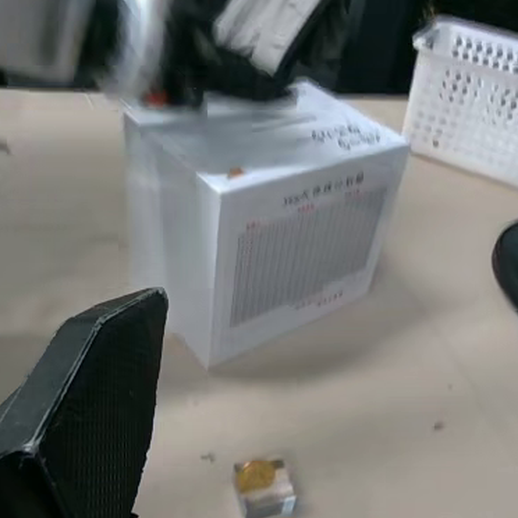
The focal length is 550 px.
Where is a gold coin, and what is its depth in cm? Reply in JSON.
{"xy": [255, 475], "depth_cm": 31.1}
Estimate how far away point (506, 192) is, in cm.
66.9
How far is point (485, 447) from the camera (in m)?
0.37
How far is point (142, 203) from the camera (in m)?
0.41
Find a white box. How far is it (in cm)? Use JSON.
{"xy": [261, 206], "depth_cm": 34.4}
